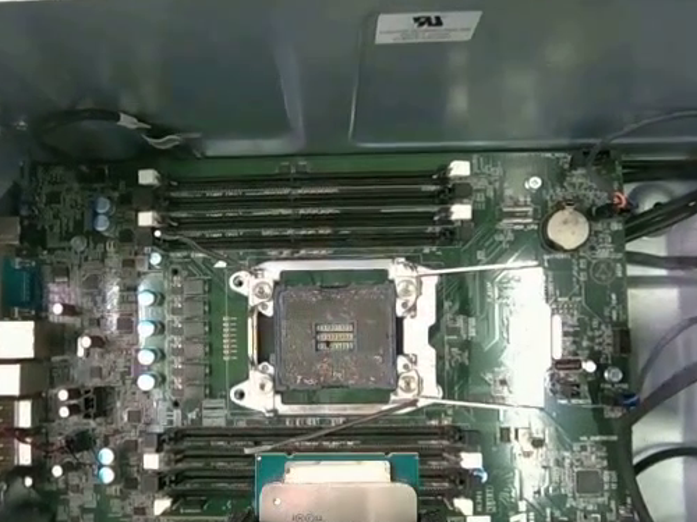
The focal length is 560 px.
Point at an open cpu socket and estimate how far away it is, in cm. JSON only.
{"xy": [335, 340], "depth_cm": 27.0}
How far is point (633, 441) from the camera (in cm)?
27.7
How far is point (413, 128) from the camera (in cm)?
24.8
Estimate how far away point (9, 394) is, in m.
0.25
